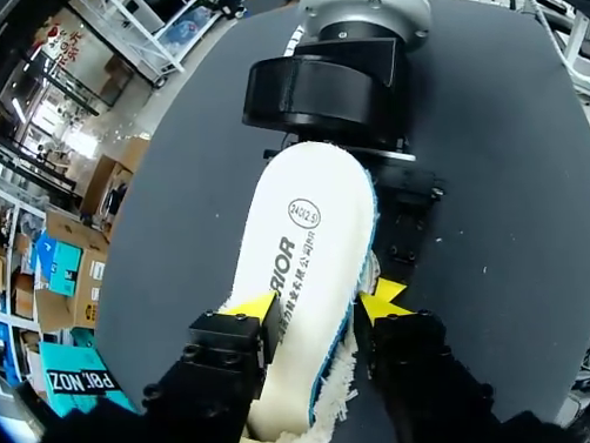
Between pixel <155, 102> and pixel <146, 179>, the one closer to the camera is pixel <146, 179>.
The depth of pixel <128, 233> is thirty-six centimetres.
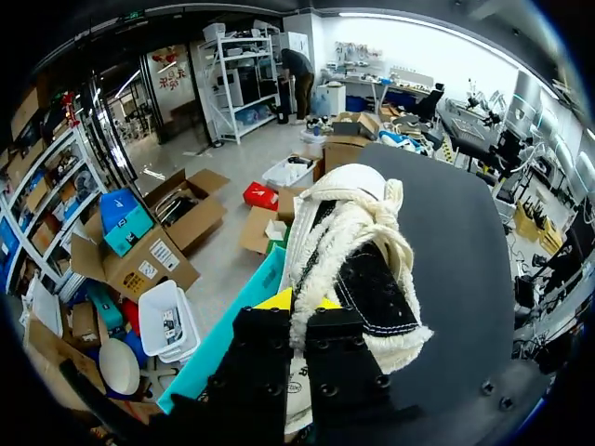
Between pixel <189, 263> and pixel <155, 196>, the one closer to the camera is pixel <189, 263>.
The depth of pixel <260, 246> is one hundred centimetres.
